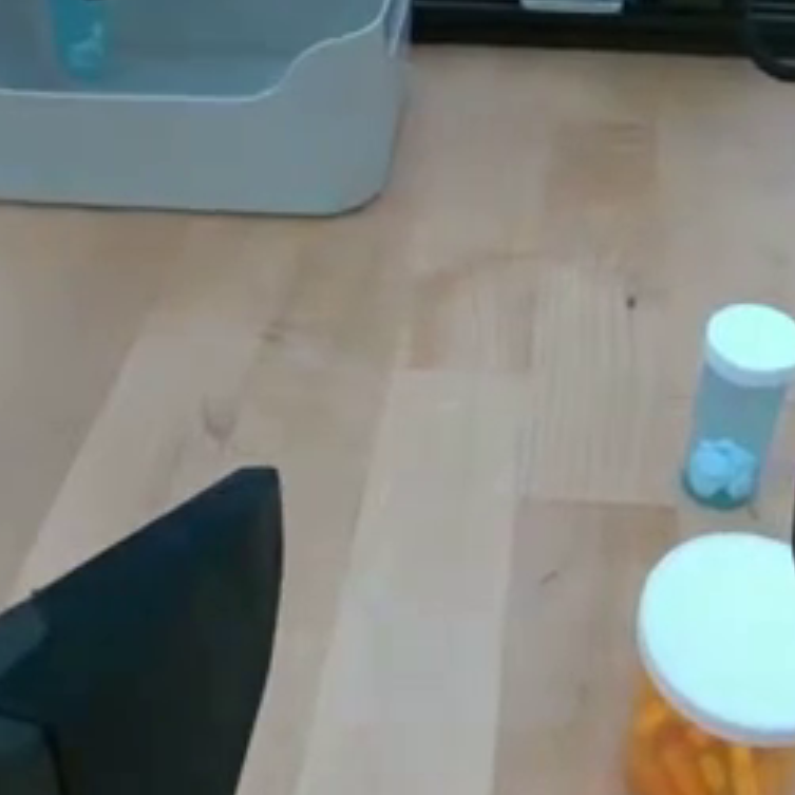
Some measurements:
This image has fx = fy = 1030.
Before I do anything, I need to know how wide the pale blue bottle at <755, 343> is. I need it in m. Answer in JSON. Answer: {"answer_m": 0.023}
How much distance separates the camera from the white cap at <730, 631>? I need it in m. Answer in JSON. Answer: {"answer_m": 0.204}
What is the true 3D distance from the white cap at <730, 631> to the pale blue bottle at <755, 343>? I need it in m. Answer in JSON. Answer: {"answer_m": 0.092}
